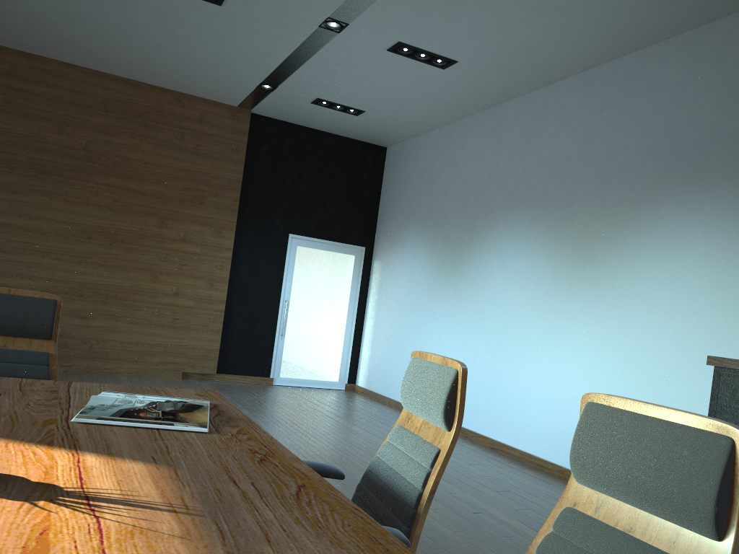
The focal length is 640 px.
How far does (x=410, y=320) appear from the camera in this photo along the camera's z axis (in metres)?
8.36

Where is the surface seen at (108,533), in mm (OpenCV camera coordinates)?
(-447, 389, 1094)

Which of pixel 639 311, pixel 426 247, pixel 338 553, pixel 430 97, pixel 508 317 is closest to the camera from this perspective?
pixel 338 553

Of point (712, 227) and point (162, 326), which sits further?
point (162, 326)

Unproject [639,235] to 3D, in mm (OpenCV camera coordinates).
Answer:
(2179, -573, 5154)

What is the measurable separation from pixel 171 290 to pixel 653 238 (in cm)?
586

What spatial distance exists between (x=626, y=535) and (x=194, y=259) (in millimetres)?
7792

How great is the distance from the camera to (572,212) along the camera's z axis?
19.3 feet

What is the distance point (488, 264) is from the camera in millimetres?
6959

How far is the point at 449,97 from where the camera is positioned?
7.16 meters

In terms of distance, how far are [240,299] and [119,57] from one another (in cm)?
333

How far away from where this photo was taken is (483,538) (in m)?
3.73

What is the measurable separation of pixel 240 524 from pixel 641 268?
4.62 m

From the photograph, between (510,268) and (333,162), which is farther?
(333,162)

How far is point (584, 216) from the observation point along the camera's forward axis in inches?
226

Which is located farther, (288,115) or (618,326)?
(288,115)

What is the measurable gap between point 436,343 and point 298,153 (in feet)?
11.4

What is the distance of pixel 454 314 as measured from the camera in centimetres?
746

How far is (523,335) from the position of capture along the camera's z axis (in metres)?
6.29

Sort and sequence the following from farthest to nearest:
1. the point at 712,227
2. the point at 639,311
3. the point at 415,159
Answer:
the point at 415,159, the point at 639,311, the point at 712,227

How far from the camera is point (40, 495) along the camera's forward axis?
1231 millimetres

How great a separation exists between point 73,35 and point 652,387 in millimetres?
6618

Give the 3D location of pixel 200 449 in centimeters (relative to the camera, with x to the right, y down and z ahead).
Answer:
(-46, 39, 174)
